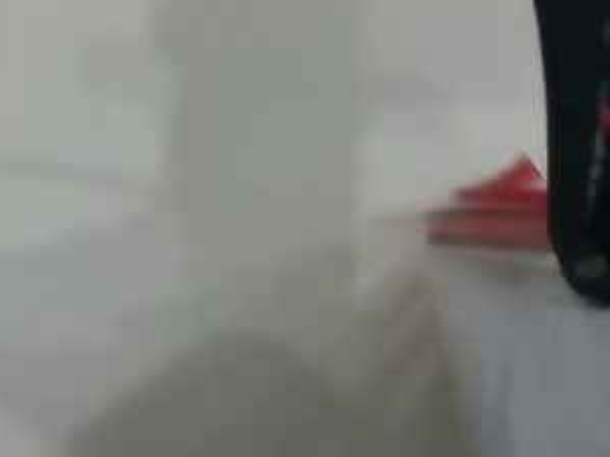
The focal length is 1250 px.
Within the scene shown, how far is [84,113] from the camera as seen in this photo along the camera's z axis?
1.257 feet

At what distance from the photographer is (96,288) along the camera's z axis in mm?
341

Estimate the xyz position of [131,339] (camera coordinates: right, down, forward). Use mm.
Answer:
(-47, 30, 334)

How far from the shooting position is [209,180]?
1.246 feet

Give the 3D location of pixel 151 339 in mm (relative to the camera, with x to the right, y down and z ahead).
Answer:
(-41, 30, 336)

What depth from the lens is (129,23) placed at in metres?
0.416

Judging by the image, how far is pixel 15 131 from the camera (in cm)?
36.9

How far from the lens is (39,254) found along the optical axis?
343 millimetres

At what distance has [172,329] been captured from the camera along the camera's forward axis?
1.115 feet

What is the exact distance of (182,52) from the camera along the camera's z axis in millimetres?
415

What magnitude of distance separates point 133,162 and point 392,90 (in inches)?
4.01

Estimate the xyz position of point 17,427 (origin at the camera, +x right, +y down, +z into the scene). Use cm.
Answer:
(-7.1, 5.0, 30.6)

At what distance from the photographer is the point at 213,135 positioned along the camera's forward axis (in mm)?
394

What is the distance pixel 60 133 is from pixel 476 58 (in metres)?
0.158
